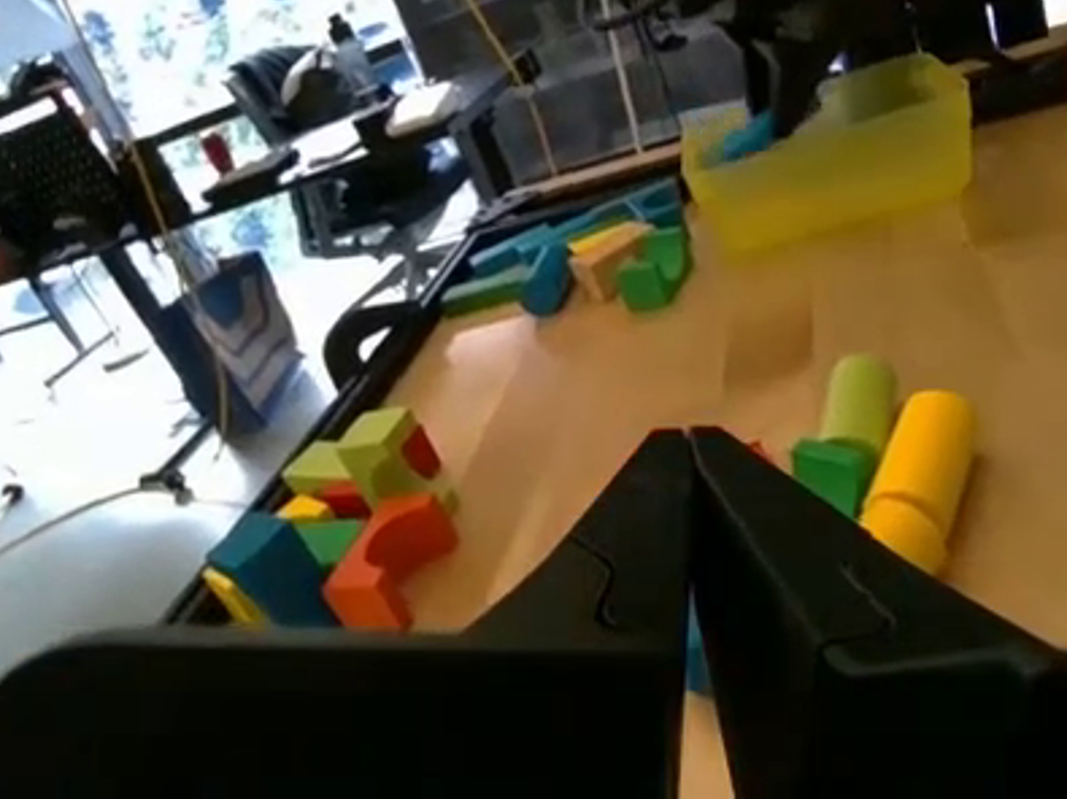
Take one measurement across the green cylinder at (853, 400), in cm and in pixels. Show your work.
Actual span ≈ 2.6 cm
Endpoints: (829, 395), (892, 409)
Apparent span = √((892 − 829)² + (409 − 395)²) = 65 px
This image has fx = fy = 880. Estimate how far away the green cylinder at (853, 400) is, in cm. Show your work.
Distance from the camera = focal length × actual span ÷ apparent span = 880 × 2.6 ÷ 65 = 35.2 cm
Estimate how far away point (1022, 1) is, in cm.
87.3
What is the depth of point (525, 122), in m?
2.963
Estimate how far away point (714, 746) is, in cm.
27.4
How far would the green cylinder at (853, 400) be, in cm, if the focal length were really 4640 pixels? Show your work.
Distance from the camera = focal length × actual span ÷ apparent span = 4640 × 2.6 ÷ 65 = 185.6 cm
